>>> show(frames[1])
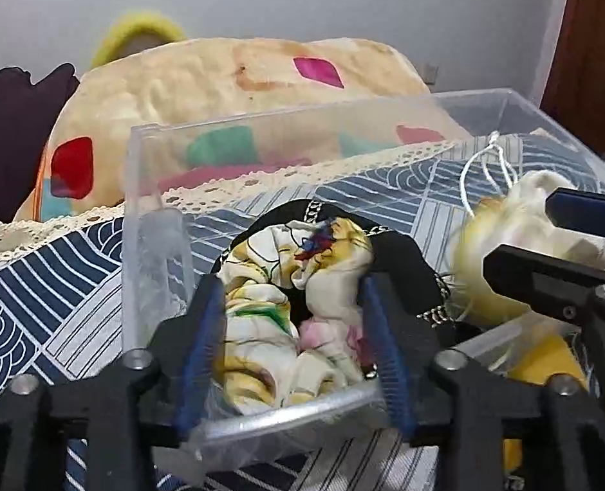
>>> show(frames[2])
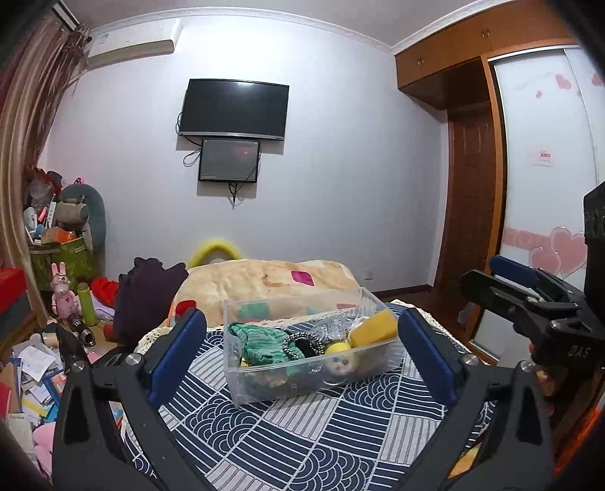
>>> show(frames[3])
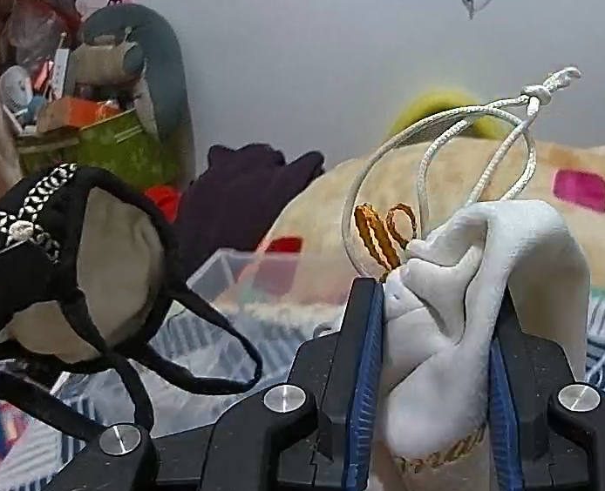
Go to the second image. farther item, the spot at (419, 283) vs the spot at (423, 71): The spot at (419, 283).
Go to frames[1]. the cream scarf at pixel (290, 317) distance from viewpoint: 0.148 metres.
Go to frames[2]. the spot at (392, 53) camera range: 1.658 metres.
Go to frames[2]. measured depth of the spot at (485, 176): 1.588 metres.
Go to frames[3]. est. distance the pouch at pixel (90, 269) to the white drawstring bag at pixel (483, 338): 0.156 metres.
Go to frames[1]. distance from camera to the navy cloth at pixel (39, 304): 0.199 metres.
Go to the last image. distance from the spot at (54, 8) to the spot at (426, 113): 1.450 metres.
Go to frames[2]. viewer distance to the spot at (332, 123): 1.639 metres.
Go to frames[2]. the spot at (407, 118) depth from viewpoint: 1.847 metres.
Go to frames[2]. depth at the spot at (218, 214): 1.530 metres.
